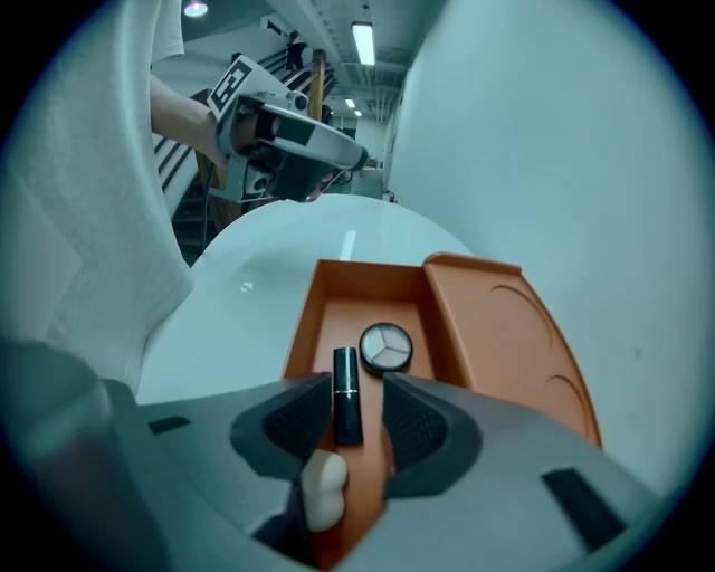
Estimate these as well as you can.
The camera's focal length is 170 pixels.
depth check: the black lipstick at [346, 404] vs the round compact at [387, 348], which is farther
Options: the black lipstick | the round compact
the round compact

Please tell me the depth of the point at [497, 254] as seen from the camera.
Options: 144 mm | 285 mm
285 mm

Is the point at [410, 369] at a shallower depth than the point at [351, 325]?
Options: Yes | No
Yes

